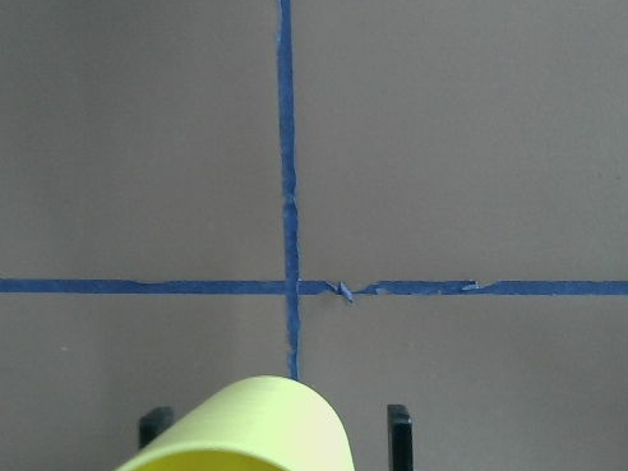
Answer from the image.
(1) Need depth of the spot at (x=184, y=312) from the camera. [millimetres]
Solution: 412 mm.
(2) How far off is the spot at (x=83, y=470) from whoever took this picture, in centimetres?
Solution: 43.5 cm.
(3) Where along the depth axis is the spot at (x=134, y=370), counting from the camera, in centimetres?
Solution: That's 42.1 cm.
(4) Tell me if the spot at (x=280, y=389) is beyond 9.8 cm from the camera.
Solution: Yep
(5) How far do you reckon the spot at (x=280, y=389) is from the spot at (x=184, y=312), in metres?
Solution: Estimated: 0.224 m.
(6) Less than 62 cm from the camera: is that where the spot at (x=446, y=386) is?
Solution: Yep
